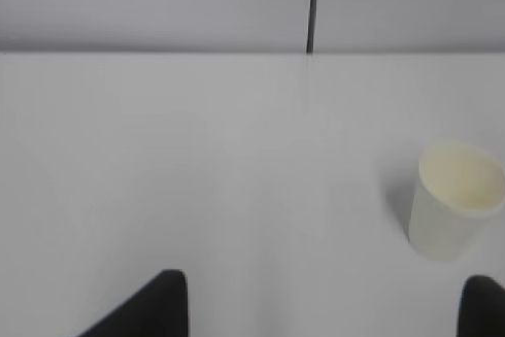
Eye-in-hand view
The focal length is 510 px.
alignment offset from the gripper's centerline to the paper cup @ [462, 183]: right: 11.8 centimetres, then down: 10.1 centimetres
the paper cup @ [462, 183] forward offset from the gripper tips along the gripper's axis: 29.8 centimetres
